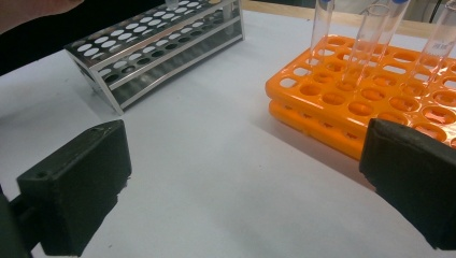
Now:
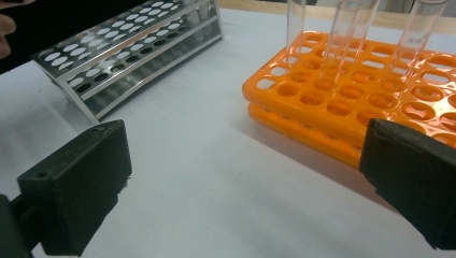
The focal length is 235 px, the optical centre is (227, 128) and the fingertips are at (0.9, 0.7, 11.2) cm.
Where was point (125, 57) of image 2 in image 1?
[150, 51]
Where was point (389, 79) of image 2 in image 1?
[411, 84]
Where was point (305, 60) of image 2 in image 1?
[327, 62]
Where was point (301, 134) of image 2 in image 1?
[321, 133]
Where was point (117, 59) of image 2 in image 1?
[142, 53]
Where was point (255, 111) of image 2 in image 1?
[276, 108]
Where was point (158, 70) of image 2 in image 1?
[180, 66]
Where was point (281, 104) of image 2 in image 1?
[302, 103]
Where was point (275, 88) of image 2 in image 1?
[298, 87]
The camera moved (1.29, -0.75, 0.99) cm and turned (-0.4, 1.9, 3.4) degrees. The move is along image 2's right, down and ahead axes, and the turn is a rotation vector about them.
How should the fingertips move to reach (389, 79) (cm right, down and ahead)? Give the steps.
In image 1: (411, 84)
Lens distortion: small
With the camera's turn undone = (411, 84) rotated by (0.4, -1.9, -3.4) degrees = (396, 73)
Shift in x = 396 - 389 = 7 px, too small to triangulate
Depth ~ 18.9 cm
Right of the camera ~ 13.2 cm
Down from the camera ~ -4.0 cm
From the fingertips = (right, down, depth) - fingertips = (13.2, -4.0, 18.9) - (0.9, 0.7, 11.2) = (12.3, -4.7, 7.7) cm
Between the fingers? no
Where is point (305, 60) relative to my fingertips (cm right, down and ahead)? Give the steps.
In image 1: (327, 62)
Lens distortion: small
With the camera's turn undone = (327, 62) rotated by (0.4, -1.9, -3.4) degrees = (314, 56)
Shift in x = 314 - 305 = 9 px, too small to triangulate
Depth ~ 22.7 cm
Right of the camera = (x - centre x) * depth / focal length = (305 - 227) * 22.7 / 235 = 7.5 cm
Down from the camera = (y - centre y) * depth / focal length = (60 - 128) * 22.7 / 235 = -6.6 cm
From the fingertips = (right, down, depth) - fingertips = (7.5, -6.6, 22.7) - (0.9, 0.7, 11.2) = (6.6, -7.3, 11.5) cm
Between the fingers? no
